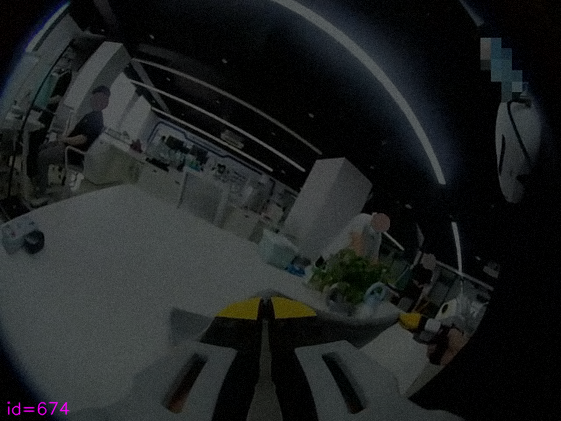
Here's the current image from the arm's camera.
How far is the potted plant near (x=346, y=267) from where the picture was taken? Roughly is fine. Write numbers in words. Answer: eight hundred three millimetres
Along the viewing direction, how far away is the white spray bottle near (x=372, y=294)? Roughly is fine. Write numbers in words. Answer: six hundred ninety-seven millimetres
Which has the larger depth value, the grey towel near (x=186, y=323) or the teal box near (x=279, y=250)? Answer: the teal box
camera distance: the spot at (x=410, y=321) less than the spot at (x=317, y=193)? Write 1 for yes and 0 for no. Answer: 1
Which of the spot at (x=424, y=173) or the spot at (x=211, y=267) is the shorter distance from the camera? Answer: the spot at (x=211, y=267)
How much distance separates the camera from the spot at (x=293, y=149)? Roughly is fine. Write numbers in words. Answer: four thousand seven hundred ninety-six millimetres
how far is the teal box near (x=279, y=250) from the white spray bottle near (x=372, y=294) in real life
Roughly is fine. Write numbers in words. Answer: five hundred thirty-two millimetres
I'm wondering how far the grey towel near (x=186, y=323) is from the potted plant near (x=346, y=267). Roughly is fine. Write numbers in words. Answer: seven hundred thirty-three millimetres
